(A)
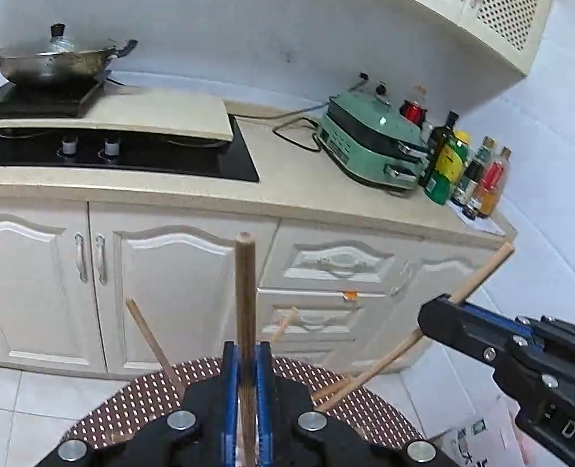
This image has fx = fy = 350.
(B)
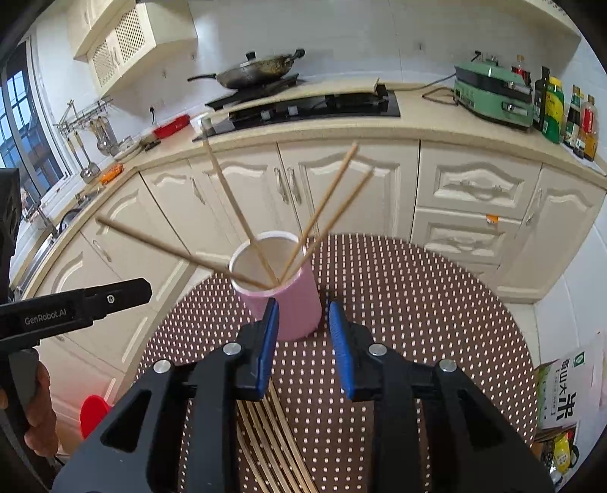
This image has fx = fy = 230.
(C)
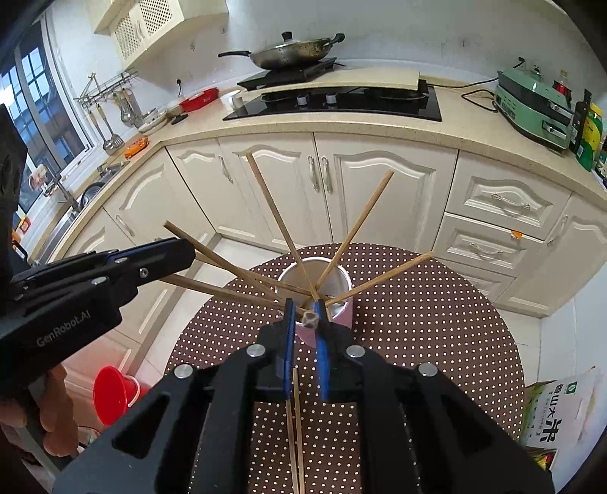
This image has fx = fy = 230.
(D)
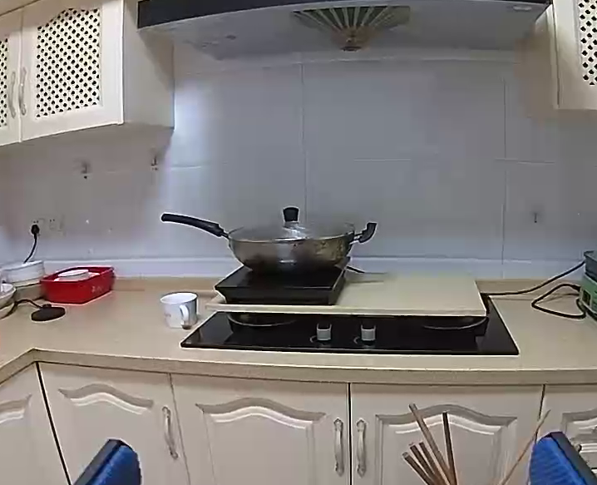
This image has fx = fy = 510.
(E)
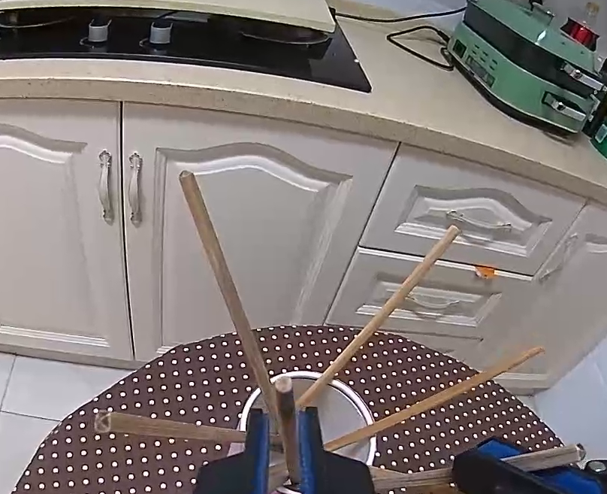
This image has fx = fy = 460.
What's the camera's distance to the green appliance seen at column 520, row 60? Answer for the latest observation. approximately 73.3 centimetres
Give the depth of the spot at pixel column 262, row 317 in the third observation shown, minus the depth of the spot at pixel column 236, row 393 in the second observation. 27.8 centimetres
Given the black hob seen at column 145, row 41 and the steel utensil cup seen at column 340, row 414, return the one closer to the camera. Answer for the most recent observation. the steel utensil cup
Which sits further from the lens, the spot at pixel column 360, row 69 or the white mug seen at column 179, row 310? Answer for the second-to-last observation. the spot at pixel column 360, row 69
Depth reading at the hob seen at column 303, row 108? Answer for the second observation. approximately 66.1 centimetres
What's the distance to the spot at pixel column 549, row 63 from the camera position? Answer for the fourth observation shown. approximately 106.9 centimetres
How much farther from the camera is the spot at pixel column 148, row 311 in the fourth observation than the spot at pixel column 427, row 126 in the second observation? 95.9 centimetres
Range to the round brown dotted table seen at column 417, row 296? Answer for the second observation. approximately 27.7 centimetres
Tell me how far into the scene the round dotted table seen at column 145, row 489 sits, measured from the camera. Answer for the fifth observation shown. approximately 28.9 centimetres
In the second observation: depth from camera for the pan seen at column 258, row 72 approximately 64.8 centimetres
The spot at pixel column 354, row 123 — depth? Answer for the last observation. approximately 62.9 centimetres
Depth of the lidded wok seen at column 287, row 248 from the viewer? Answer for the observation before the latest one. approximately 118.5 centimetres
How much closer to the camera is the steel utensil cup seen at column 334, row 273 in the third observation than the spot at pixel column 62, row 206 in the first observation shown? 34.3 centimetres
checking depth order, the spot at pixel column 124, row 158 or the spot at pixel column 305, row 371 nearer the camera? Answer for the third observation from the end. the spot at pixel column 305, row 371
